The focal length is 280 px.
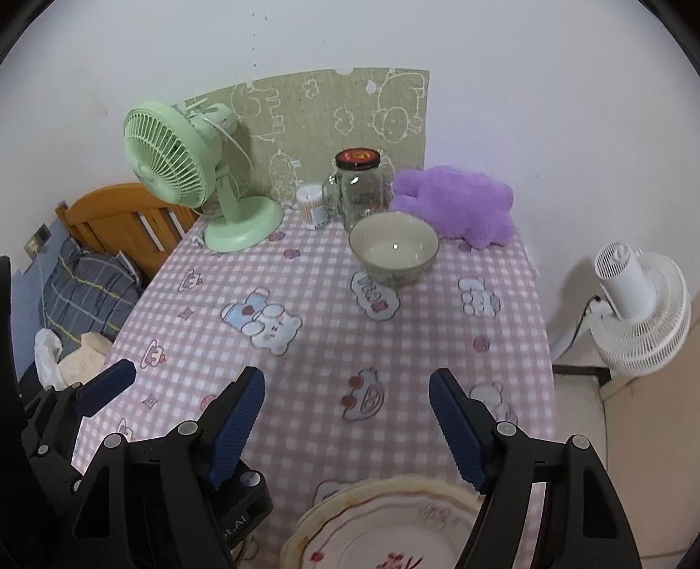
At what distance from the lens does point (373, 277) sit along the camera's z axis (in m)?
0.389

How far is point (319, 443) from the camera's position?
27.3 cm

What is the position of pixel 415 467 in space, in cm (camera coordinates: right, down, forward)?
(7.1, 19.4, 24.6)

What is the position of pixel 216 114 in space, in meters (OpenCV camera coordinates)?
(-0.230, -0.301, 0.381)

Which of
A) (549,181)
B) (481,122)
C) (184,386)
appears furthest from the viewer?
(549,181)

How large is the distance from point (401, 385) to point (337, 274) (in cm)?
20.2

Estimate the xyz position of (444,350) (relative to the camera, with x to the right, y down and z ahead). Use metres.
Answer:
(0.121, 0.084, 0.337)

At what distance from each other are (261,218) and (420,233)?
1.015 ft

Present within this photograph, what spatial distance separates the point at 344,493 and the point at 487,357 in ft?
0.789

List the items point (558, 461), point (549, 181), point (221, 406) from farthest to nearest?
point (549, 181)
point (221, 406)
point (558, 461)

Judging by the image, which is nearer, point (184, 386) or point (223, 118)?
point (184, 386)

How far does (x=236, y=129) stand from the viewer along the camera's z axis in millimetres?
482

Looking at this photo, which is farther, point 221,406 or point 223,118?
point 223,118

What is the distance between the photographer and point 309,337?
0.366 meters

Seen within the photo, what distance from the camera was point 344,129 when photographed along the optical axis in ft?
1.504

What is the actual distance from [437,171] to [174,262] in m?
0.541

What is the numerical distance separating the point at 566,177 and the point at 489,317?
35.0 cm

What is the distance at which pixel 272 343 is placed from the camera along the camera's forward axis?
36.4cm

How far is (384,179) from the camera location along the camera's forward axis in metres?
0.521

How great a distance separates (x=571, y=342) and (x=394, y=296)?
49.0 centimetres

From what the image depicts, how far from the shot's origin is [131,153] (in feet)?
1.011

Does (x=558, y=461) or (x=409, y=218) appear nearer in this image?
(x=558, y=461)

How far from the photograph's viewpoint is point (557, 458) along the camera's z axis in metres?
0.054
